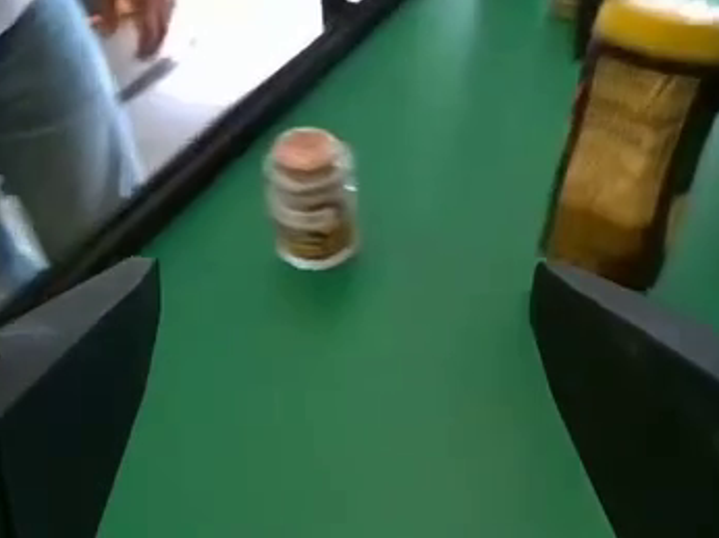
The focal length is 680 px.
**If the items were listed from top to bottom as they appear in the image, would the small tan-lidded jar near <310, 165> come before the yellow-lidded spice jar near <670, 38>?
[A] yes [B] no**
B

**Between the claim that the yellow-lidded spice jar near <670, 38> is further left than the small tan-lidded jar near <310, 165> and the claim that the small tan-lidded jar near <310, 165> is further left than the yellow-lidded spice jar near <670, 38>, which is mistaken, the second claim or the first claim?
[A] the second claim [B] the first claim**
B

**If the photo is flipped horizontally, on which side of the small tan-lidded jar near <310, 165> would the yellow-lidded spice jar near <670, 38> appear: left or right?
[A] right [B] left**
B

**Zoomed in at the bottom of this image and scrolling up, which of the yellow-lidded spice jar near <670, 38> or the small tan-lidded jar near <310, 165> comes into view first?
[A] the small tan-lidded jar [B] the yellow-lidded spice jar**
A

